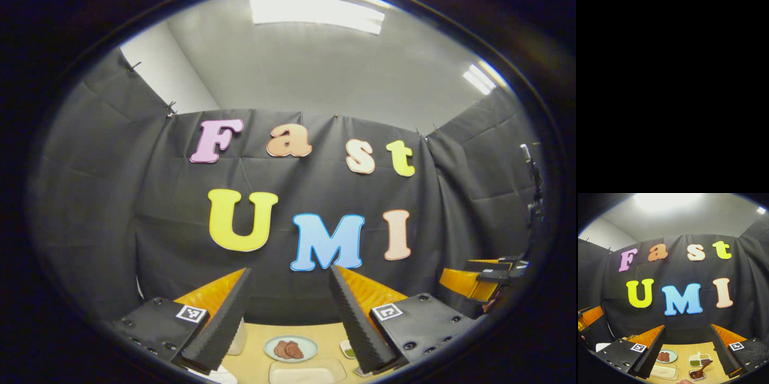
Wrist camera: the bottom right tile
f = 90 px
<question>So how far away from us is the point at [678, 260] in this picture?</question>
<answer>Approximately 80.3 cm.</answer>
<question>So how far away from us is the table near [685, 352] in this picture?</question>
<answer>It's about 50.6 cm away.</answer>
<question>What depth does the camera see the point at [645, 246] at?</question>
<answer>It's about 89.3 cm away.</answer>
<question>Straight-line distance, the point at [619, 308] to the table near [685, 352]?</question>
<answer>Roughly 83.9 cm.</answer>
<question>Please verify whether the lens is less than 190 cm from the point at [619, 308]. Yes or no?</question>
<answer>Yes</answer>
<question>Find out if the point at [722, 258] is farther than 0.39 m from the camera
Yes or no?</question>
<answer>Yes</answer>
